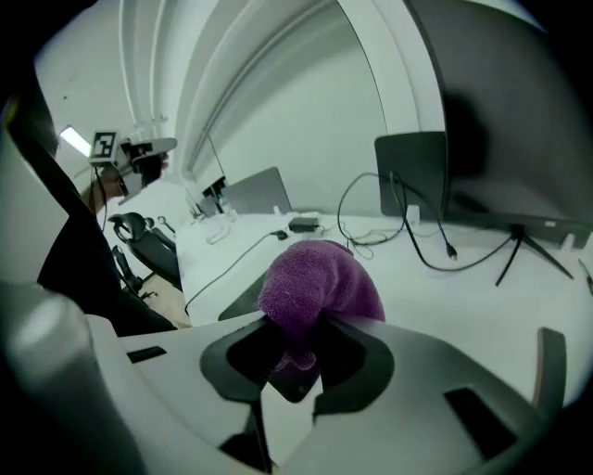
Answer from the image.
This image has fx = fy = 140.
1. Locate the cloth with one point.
[319, 286]
